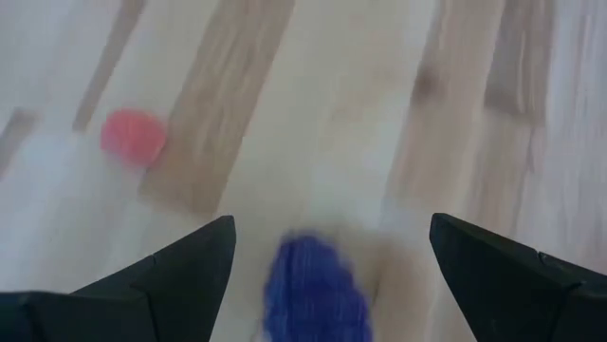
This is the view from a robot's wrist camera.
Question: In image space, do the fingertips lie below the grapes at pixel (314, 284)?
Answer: nope

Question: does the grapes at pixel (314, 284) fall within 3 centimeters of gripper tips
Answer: nope

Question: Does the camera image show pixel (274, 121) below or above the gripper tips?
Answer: above

